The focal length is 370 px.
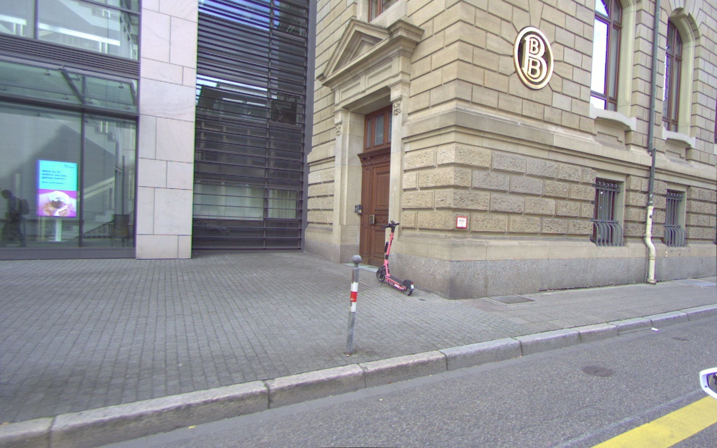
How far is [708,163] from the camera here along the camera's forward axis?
12.3 m

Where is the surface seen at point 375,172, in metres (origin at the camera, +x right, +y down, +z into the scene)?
(0.39, -1.38, 9.65)

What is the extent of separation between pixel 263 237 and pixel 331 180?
284 centimetres

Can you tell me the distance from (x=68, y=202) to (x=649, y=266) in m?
28.3

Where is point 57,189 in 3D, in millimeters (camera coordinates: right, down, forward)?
(-18044, -2106, 21819)

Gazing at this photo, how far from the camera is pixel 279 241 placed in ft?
38.3

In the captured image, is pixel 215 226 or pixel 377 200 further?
pixel 215 226

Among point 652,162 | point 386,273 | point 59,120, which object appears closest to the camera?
point 386,273

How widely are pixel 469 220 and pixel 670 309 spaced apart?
4.04 m

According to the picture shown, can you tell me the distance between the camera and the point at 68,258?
8.26 metres

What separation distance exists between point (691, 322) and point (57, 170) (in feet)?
94.2

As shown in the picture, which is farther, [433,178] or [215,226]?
[215,226]

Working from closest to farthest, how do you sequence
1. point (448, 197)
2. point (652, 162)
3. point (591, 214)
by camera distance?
point (448, 197)
point (591, 214)
point (652, 162)

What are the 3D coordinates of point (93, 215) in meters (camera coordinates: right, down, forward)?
(-16.46, -0.67, 22.58)

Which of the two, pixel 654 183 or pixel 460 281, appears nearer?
pixel 460 281

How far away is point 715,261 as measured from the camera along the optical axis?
40.3 feet

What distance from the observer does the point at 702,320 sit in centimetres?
665

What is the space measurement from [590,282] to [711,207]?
24.9 ft

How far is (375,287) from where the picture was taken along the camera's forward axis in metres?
6.95

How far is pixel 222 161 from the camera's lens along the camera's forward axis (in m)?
10.5

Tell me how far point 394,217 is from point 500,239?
2169 millimetres

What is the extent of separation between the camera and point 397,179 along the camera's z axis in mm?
7841

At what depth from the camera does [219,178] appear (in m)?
10.7
